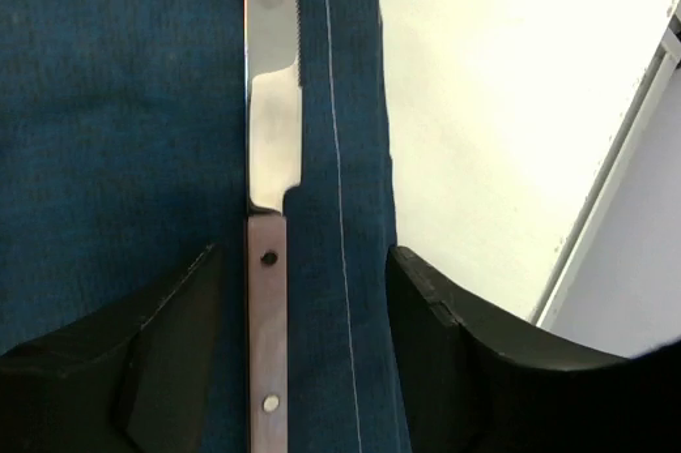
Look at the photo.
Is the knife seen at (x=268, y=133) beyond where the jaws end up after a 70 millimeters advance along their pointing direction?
no

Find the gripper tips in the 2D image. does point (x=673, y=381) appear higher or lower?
lower

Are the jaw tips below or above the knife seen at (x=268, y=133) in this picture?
below

